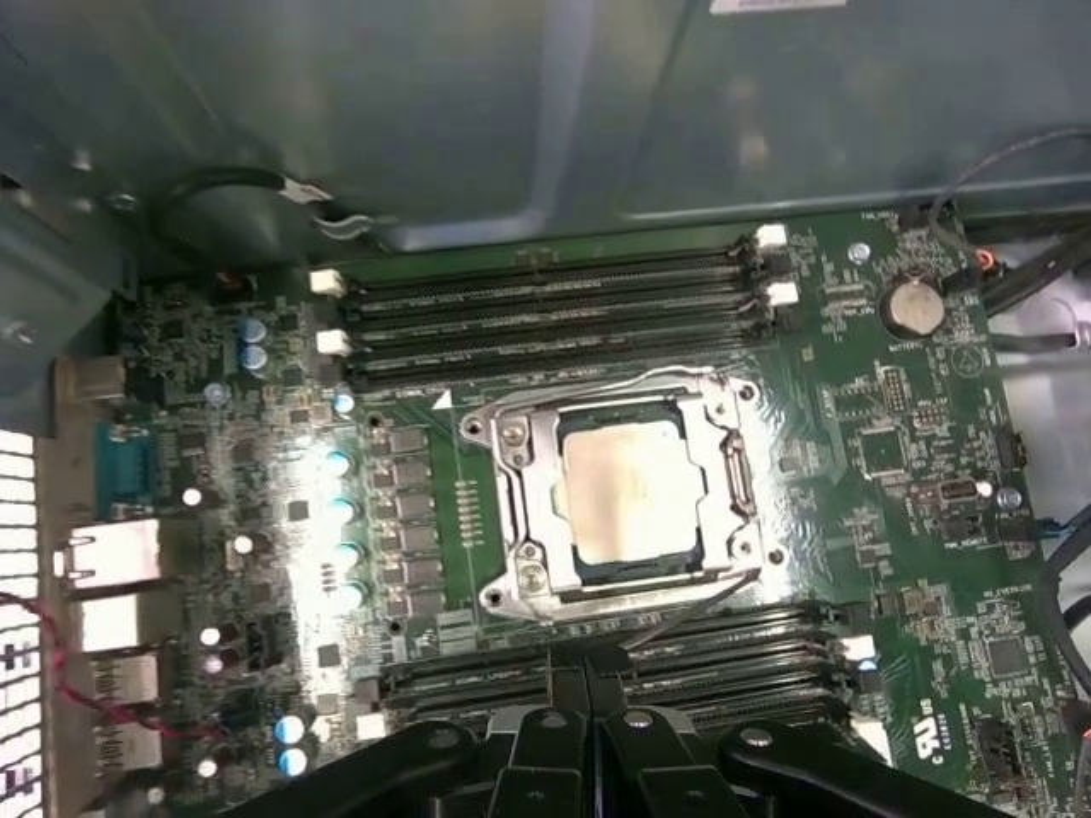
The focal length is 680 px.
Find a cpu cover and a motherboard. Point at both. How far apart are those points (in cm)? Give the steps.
Cpu cover: pixel (725, 486), depth ≈ 22.1 cm
Motherboard: pixel (904, 462), depth ≈ 23.3 cm
Offset across the image ≈ 6.6 cm
Depth offset = 23.3 - 22.1 = 1.2 cm
Distance = sqrt(offset across the image^2 + depth offset^2) = sqrt(6.6^2 + 1.2^2) = 6.7 cm
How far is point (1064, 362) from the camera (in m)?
0.259
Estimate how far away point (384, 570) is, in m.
0.214
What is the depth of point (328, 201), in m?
0.198
